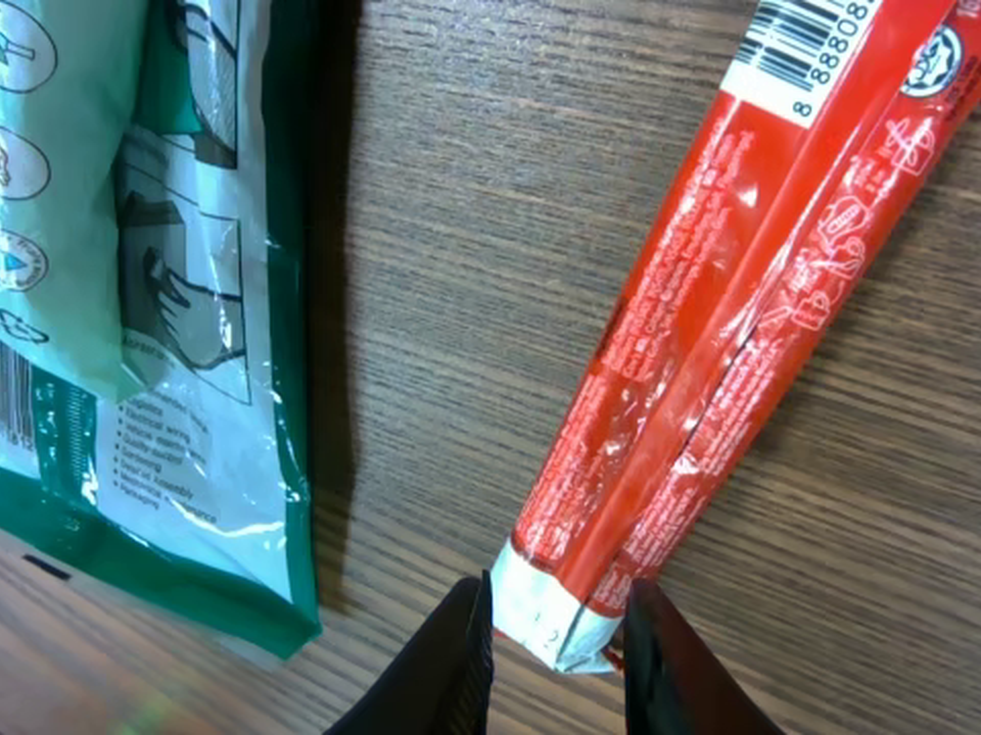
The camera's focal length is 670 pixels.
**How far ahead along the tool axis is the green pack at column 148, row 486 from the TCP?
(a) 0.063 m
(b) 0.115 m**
(a)

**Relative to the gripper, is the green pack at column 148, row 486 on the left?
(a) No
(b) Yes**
(b)

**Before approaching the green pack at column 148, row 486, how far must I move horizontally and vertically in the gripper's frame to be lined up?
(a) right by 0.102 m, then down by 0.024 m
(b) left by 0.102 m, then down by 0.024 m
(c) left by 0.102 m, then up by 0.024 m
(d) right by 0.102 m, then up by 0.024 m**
(b)

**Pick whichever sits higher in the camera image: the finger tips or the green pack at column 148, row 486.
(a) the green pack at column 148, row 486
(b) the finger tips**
(a)

